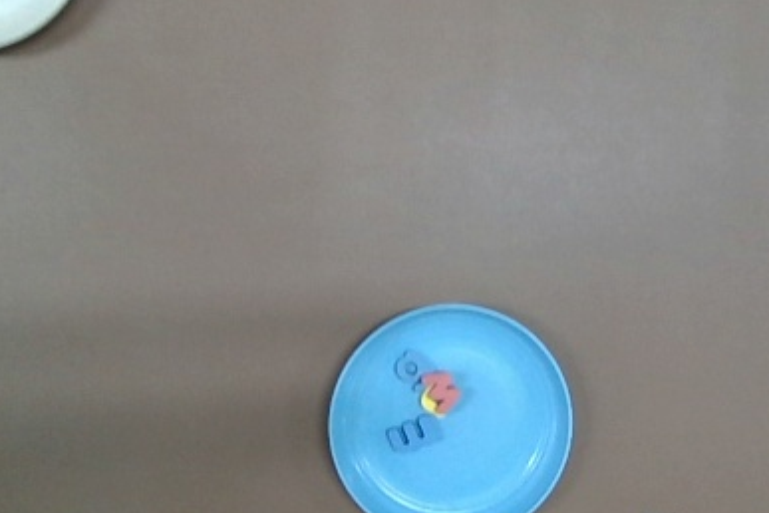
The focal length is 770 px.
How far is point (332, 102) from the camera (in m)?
0.63
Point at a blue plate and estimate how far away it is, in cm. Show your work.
Pixel: (458, 476)
Opposite edges: (330, 424), (571, 424)
Size in pixels = 571 − 330 = 241 px
Real size ≈ 19.6 cm
Distance = focal length × real size ÷ size in pixels = 770 × 19.6 ÷ 241 = 62.6 cm
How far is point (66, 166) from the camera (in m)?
0.62
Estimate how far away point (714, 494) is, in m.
0.66
